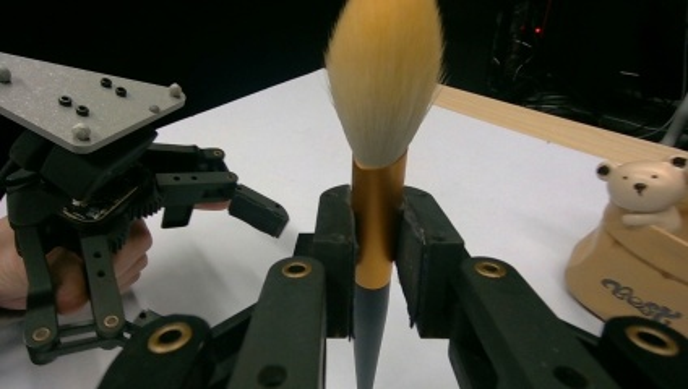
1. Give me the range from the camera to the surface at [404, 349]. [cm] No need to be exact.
It's 21 centimetres away.
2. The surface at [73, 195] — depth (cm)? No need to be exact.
Depth: 16 centimetres.
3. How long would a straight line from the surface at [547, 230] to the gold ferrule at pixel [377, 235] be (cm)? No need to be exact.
Estimated: 23 centimetres.
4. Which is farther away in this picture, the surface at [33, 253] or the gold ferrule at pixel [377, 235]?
The surface at [33, 253].
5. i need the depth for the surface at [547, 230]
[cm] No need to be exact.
About 27 centimetres from the camera.
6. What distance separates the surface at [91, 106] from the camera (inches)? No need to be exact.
6 inches.
